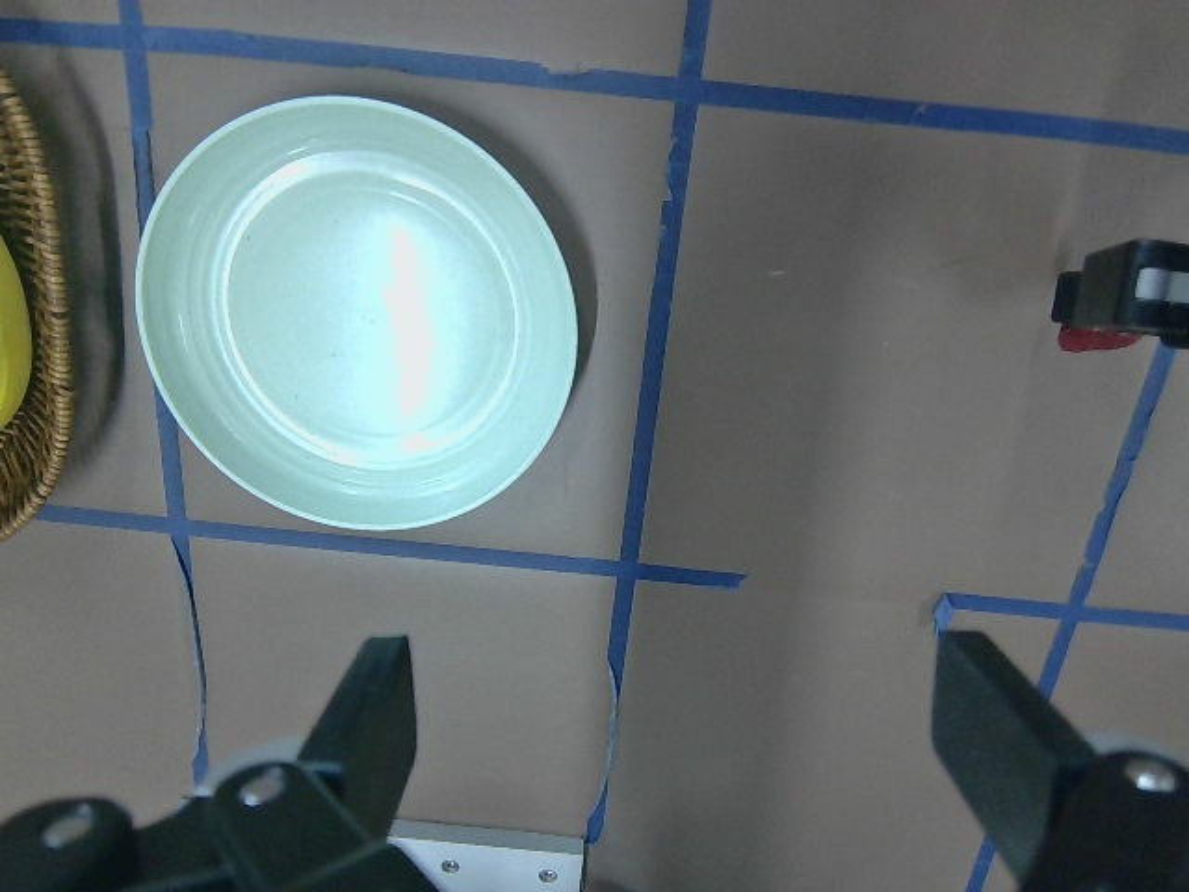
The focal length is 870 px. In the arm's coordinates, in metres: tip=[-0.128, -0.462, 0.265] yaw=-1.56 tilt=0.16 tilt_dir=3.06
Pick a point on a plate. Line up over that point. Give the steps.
Plate: pixel (357, 320)
Spot straight below the gripper: (652, 324)
Offset right in the image ≈ -0.136 m
Offset up in the image ≈ 0.006 m
Image right, in the arm's axes = (cos(yaw), sin(yaw)) = (cos(-1.56), sin(-1.56)) = (0.011, -1.000)
Image up, in the arm's axes = (-sin(yaw), cos(yaw)) = (1.000, 0.011)
Move = offset right · image right + offset up · image up = -0.136 · (0.011, -1.000) + 0.006 · (1.000, 0.011) = (0.005, 0.136) m
New position = tip + move = (-0.128, -0.462) + (0.005, 0.136) = (-0.123, -0.326) m
Length of the move = √(0.005² + 0.136²) = 0.136 m
Lined up before moving (within 0.02 m)? 0.136 ≥ 0.02, so no
